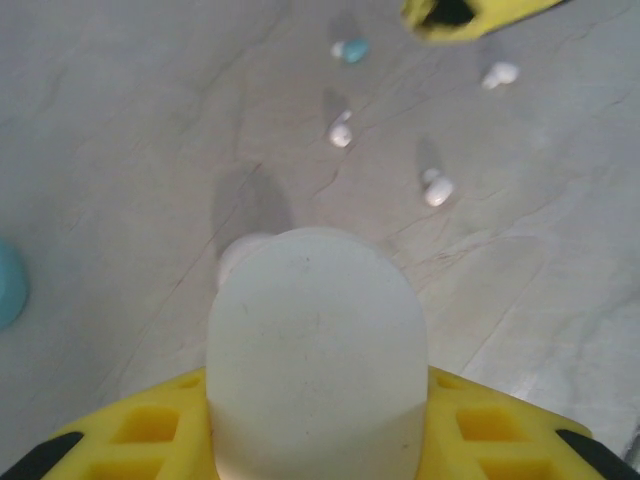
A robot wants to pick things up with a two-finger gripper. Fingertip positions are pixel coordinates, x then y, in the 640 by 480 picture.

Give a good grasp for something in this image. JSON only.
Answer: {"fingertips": [[347, 34], [360, 75]]}

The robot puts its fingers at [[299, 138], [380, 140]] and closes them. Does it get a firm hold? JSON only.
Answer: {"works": true}

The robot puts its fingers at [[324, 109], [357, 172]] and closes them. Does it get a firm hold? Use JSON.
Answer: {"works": false, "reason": "slips"}

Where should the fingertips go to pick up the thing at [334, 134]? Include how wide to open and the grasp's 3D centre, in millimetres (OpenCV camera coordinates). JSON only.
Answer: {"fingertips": [[304, 137], [375, 135]], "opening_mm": 52, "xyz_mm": [19, -76, 286]}

